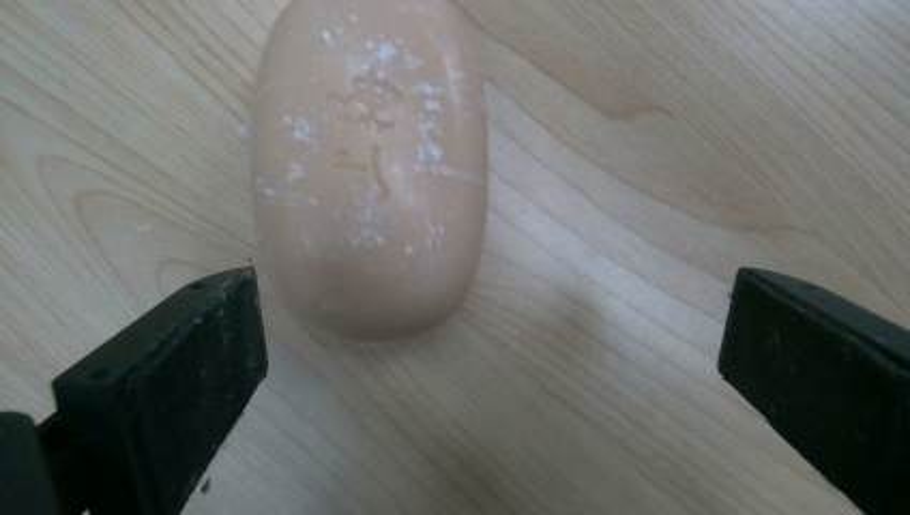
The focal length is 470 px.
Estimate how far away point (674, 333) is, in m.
0.13
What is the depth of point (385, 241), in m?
0.10
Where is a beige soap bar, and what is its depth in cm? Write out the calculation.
Location: (370, 114)
Edges: (254, 169), (486, 169)
Apparent span = 486 - 254 = 232 px
Real span ≈ 5.5 cm
Distance from the camera = focal length · real span / apparent span = 470 · 5.5 / 232 = 11.1 cm
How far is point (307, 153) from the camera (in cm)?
10.5
